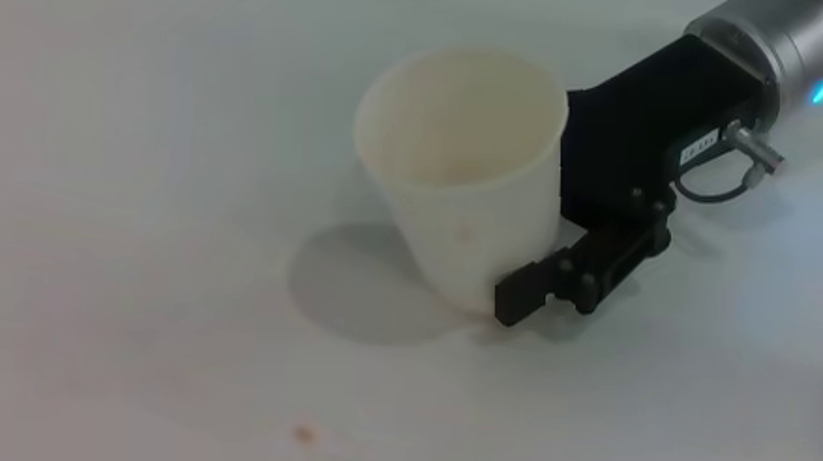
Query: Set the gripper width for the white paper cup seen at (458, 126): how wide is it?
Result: Around 68mm, I'd say.
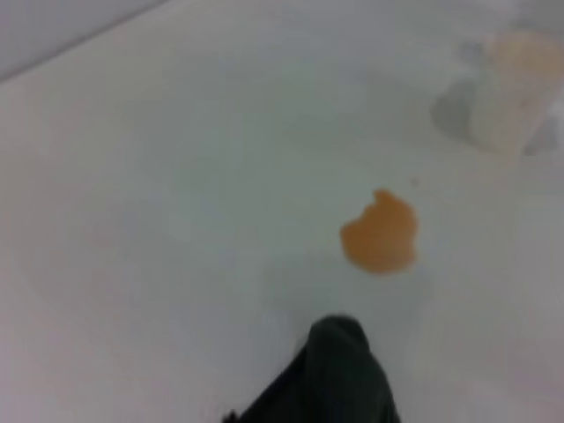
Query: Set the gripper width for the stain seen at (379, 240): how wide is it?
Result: Around 49mm, I'd say.
